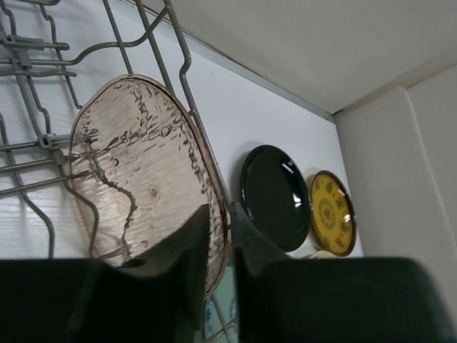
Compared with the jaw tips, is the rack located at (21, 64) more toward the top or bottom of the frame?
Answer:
top
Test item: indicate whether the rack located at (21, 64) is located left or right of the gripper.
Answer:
left
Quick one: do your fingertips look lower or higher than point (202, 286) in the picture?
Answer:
higher
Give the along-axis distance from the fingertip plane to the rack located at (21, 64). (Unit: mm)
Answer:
126
